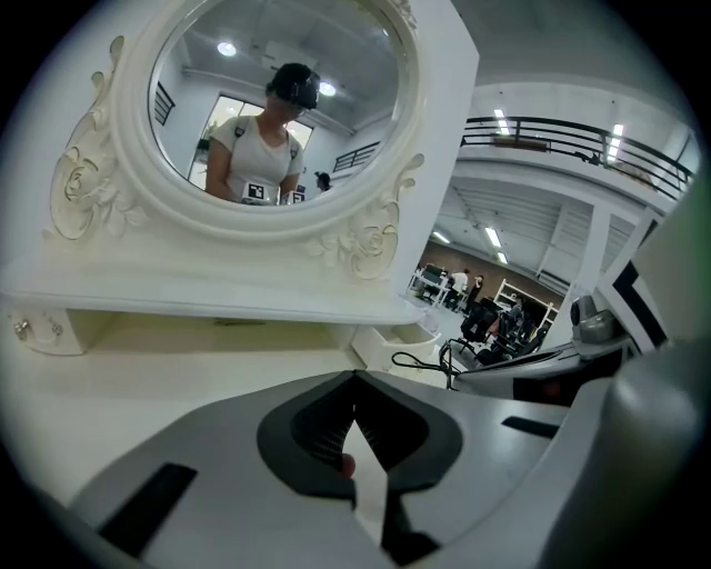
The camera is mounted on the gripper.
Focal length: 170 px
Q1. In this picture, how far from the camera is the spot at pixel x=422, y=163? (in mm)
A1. 309 millimeters

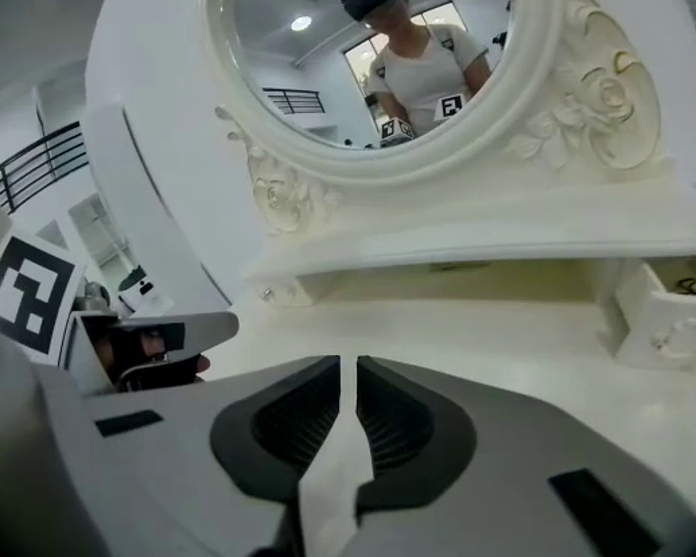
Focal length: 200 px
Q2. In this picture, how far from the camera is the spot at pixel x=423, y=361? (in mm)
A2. 192 millimeters

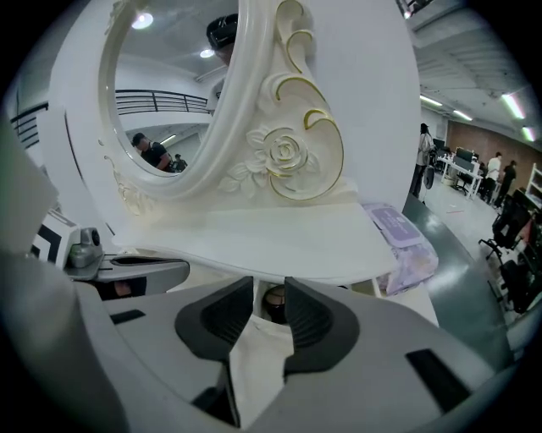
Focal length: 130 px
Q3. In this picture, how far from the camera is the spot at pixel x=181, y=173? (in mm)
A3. 214 millimeters

